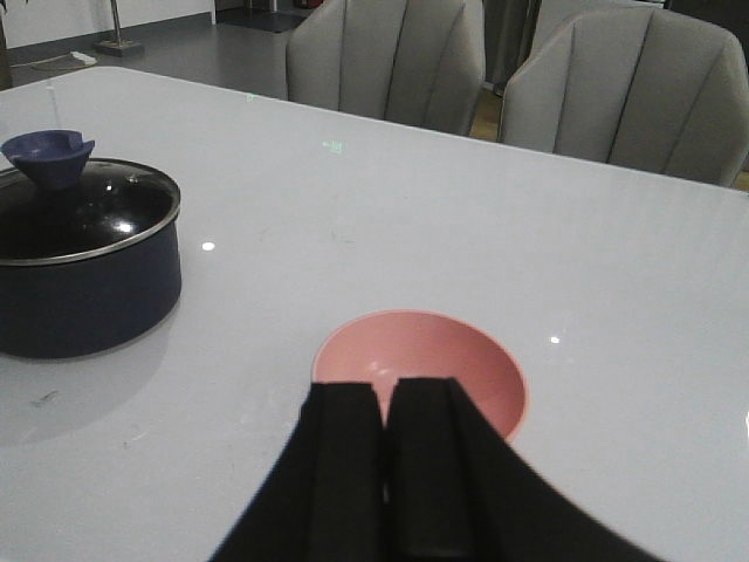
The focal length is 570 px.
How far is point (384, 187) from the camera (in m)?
0.723
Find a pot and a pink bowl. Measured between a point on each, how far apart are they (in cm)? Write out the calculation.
Pot: at (94, 299), depth ≈ 40.2 cm
Pink bowl: at (468, 357), depth ≈ 39.9 cm
Gap in the image plane ≈ 26.2 cm
Depth gap = 40.2 - 39.9 = 0.3 cm
Straight-line distance = √(gap in the image plane² + depth gap²) = √(26.2² + 0.3²) = 26.2 cm
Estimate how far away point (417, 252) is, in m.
0.596
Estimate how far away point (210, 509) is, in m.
0.333
